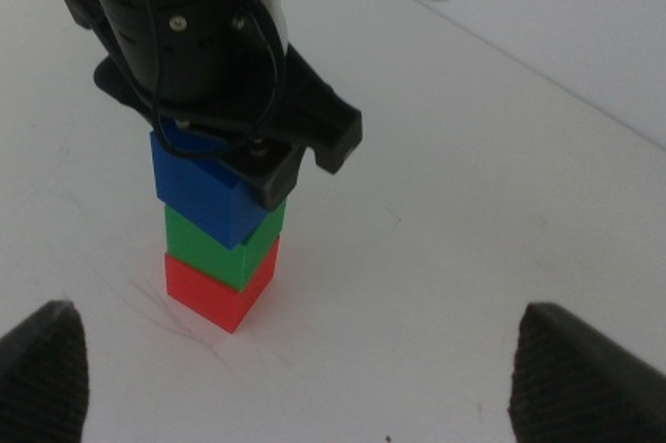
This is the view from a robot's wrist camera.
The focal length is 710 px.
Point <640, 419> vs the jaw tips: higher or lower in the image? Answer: lower
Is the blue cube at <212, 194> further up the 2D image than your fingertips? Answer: yes
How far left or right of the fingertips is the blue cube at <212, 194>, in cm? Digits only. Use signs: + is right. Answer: -3.3
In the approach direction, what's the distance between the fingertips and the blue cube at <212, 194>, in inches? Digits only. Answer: 8.0
